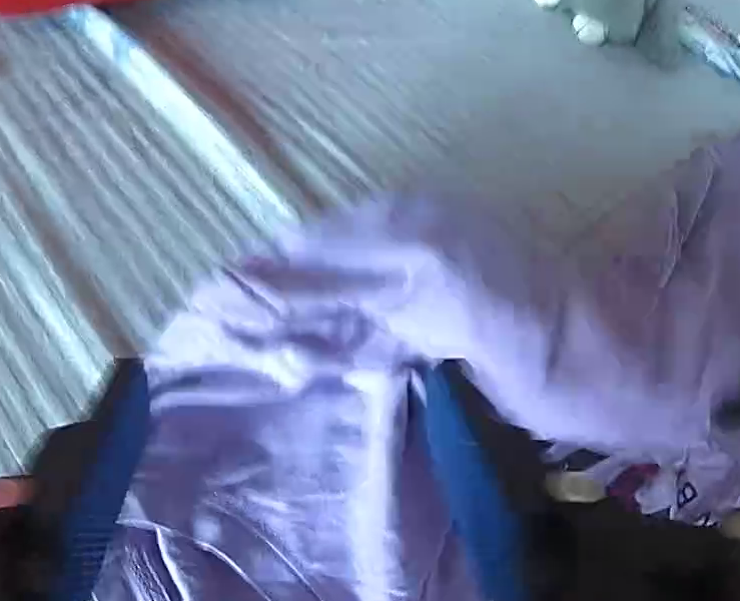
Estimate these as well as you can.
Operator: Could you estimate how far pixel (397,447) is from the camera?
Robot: Around 6.9 inches.
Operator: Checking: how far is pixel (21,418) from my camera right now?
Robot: Roughly 6.6 inches from the viewpoint.
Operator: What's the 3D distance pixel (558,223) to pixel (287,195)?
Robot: 5.1 inches
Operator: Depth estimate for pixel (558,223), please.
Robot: Maybe 11.1 inches.
